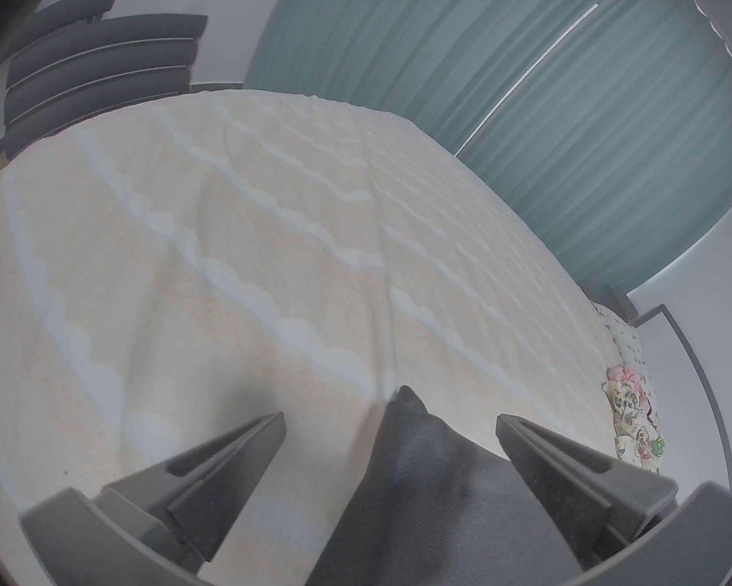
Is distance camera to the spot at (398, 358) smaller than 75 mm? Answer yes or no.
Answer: no
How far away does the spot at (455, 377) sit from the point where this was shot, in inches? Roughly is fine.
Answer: 6 in
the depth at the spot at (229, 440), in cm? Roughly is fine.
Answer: 6 cm
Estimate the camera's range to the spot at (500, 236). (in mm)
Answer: 462 mm
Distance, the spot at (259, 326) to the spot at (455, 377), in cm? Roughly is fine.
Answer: 13 cm
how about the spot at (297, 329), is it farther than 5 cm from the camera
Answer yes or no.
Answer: yes
